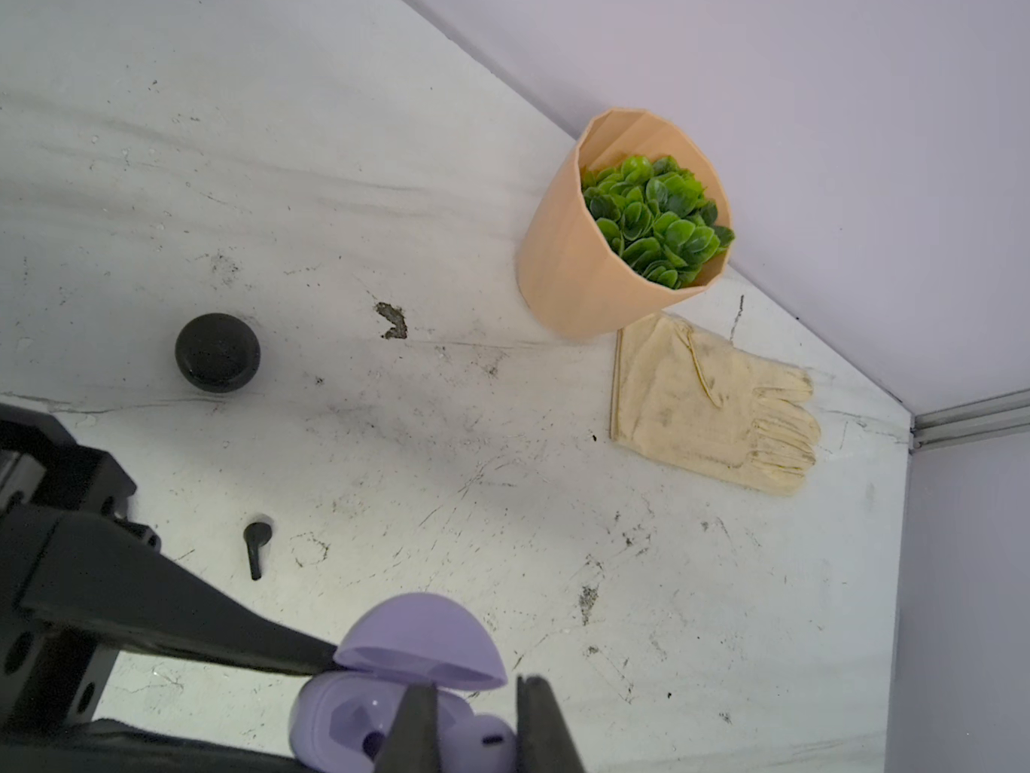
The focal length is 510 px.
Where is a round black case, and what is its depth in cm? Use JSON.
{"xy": [216, 351], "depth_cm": 32.1}
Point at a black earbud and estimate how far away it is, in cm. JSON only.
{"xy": [256, 543], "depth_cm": 31.2}
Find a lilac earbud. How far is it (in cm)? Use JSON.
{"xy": [482, 762], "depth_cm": 8.3}
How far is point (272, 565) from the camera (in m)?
0.322
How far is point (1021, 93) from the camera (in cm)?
36.9
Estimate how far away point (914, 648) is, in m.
0.549
